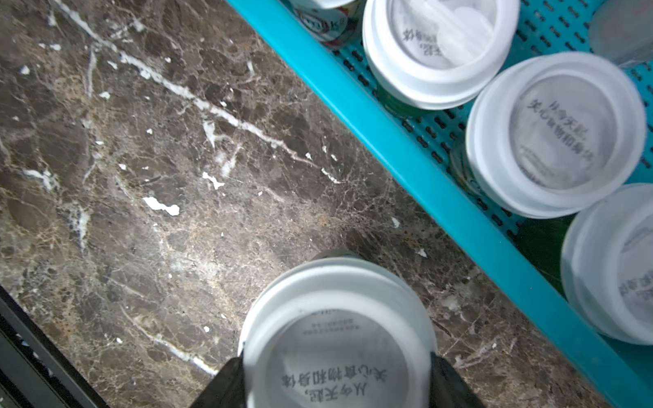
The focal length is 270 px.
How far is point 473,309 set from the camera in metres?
0.20

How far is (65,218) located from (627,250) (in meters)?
0.36

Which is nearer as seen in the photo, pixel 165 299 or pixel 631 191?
pixel 631 191

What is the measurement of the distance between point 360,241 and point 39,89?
0.28m

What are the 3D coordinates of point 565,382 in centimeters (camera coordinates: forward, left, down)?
(19.4, -17.6, 12.2)

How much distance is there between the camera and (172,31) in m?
0.22

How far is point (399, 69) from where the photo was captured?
0.13m

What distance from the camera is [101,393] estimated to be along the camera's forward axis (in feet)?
0.72

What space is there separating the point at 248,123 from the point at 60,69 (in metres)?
0.16

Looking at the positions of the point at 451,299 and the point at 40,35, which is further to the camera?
the point at 40,35

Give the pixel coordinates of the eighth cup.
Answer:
[336, 311]

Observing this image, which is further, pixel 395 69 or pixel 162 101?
pixel 162 101

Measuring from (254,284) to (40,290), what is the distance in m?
0.17

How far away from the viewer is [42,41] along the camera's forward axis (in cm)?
22.7

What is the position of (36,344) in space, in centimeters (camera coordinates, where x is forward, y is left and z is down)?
(22.4, 23.4, 10.5)

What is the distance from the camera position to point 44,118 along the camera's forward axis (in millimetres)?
226

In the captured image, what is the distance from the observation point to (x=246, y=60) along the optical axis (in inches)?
8.50

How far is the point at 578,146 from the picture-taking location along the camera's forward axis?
0.12 m
